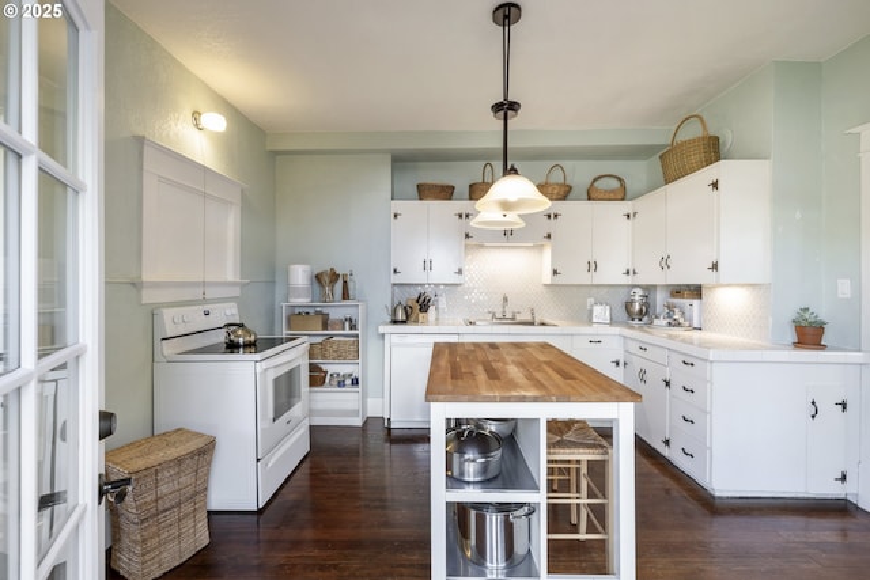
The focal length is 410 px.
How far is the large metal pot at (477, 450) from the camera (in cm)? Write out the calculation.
Edge pixels: (473, 425), (473, 483)
Physical span ≈ 24.1 cm
Span in pixels = 483 − 425 = 58 px
Depth = focal length × physical span / span in pixels = 410 × 24.1 / 58 = 170.4 cm
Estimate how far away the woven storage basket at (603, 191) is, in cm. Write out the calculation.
Edge pixels: (586, 189), (626, 189)
Physical span ≈ 40.3 cm
Span in pixels = 626 − 586 = 40 px
Depth = focal length × physical span / span in pixels = 410 × 40.3 / 40 = 413.1 cm
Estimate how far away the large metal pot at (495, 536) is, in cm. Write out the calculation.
Edge pixels: (458, 536), (530, 536)
Physical span ≈ 31.3 cm
Span in pixels = 530 − 458 = 72 px
Depth = focal length × physical span / span in pixels = 410 × 31.3 / 72 = 178.2 cm
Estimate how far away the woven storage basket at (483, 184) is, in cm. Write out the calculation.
Edge pixels: (493, 165), (469, 199)
Physical span ≈ 42.1 cm
Span in pixels = √((493 − 469)² + (199 − 165)²) = 42 px
Depth = focal length × physical span / span in pixels = 410 × 42.1 / 42 = 411.0 cm
